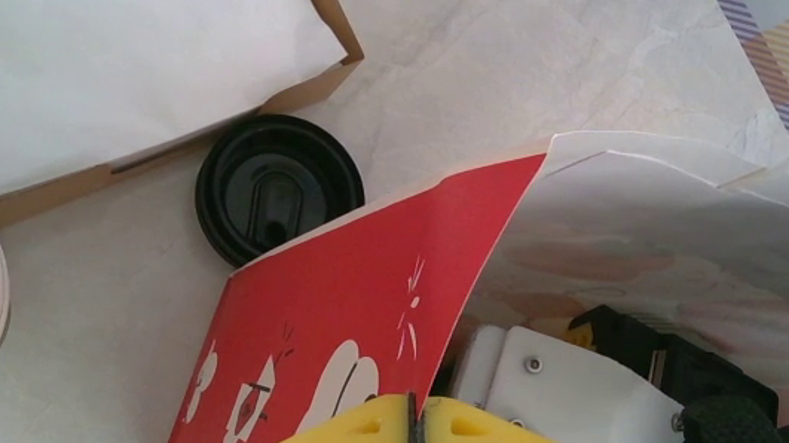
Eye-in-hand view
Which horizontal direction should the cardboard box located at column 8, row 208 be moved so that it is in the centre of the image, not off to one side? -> right
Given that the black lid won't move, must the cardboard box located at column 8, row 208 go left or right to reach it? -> right
